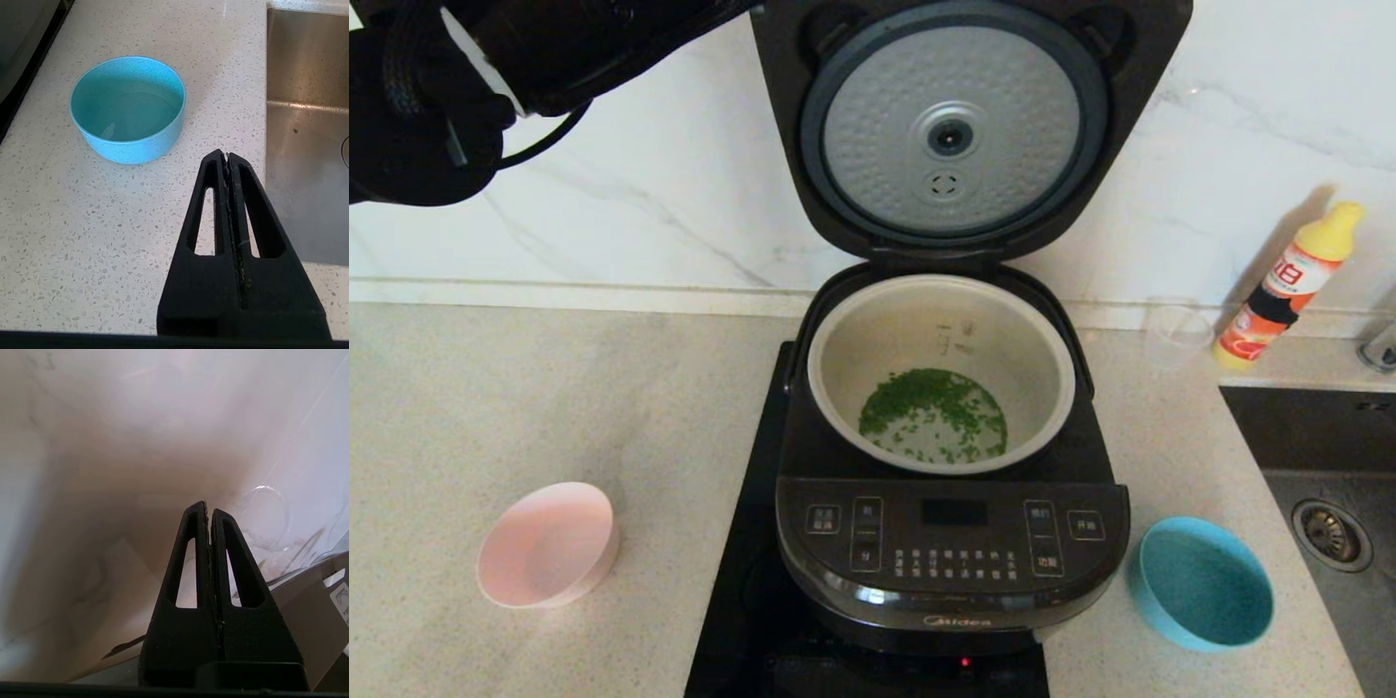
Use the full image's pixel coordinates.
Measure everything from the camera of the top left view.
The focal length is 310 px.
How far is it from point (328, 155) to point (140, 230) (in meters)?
0.339

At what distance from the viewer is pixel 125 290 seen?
10.27 inches

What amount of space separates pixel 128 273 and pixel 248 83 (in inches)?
9.64

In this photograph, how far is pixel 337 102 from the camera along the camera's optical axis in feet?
1.648

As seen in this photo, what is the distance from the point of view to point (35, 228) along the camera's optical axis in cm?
29.3

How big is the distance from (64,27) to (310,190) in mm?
407

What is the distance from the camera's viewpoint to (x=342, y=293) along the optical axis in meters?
0.249

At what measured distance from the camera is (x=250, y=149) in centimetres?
31.7

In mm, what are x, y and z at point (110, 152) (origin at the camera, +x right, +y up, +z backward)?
(-59, 21, -295)

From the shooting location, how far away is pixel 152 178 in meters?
0.310

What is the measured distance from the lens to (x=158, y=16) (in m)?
0.425

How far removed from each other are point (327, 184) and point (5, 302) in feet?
1.380

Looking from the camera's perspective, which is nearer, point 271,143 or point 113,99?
point 113,99

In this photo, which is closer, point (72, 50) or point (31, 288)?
point (31, 288)

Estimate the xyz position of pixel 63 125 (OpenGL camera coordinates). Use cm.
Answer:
(-12.1, 5.3, -34.8)

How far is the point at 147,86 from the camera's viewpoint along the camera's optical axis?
0.348 meters

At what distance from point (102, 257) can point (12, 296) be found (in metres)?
0.077

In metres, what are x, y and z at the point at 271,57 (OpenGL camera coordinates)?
(0.148, 0.179, -0.469)

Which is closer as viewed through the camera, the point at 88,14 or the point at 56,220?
the point at 56,220

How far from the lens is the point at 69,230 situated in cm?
29.0

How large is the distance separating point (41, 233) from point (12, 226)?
0.029m
